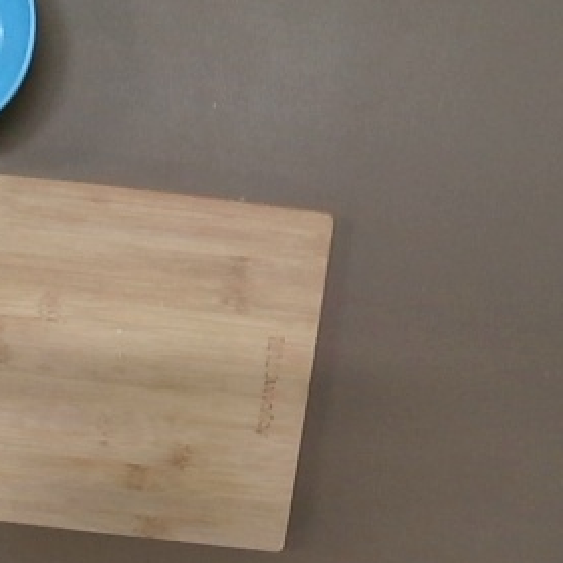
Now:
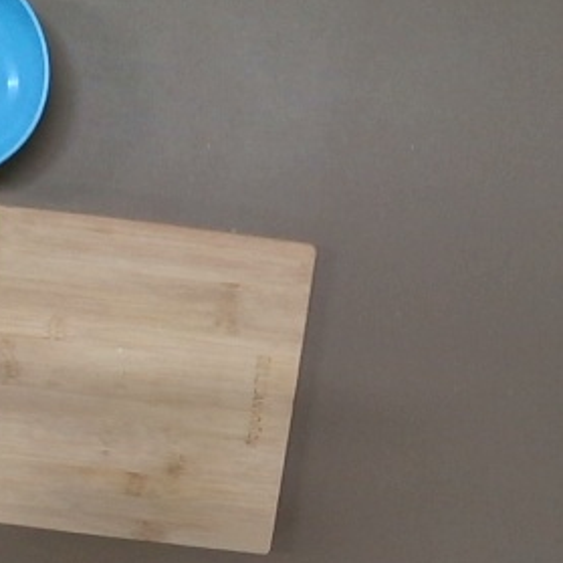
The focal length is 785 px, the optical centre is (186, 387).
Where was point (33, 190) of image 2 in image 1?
[20, 156]
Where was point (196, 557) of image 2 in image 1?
[203, 555]
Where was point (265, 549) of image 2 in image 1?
[278, 546]
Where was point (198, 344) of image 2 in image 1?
[204, 323]
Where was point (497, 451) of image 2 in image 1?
[530, 438]
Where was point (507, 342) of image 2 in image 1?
[543, 319]
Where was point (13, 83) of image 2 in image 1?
out of view
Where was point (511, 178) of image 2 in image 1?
[549, 138]
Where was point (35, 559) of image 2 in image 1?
[29, 558]
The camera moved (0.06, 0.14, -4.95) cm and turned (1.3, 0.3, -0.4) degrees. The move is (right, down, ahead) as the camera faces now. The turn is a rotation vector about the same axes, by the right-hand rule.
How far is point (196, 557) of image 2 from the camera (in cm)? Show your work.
Same point in image 1: (203, 555)
Lens distortion: small
With the camera's turn undone = (203, 555) rotated by (-1.3, -0.3, 0.4) degrees = (198, 574)
Shift in y = 574 − 557 = 17 px
Pixels from centre = 574 − 387 = 187 px
Depth = (focal length × move down − pixels from centre × move ahead) ÷ shift = (785 × 0.14 − 187 × (-4.95)) ÷ 17 = (109.9 − (-925.65)) ÷ 17 = 1035.55 ÷ 17 = 60.9 cm
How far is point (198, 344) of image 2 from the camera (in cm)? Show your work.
Same point in image 1: (204, 323)
Lens distortion: small
With the camera's turn undone = (204, 323) rotated by (-1.3, -0.3, 0.4) degrees = (200, 341)
Shift in y = 341 − 344 = -3 px, too small to triangulate
Depth by eye ≈ 56.8 cm
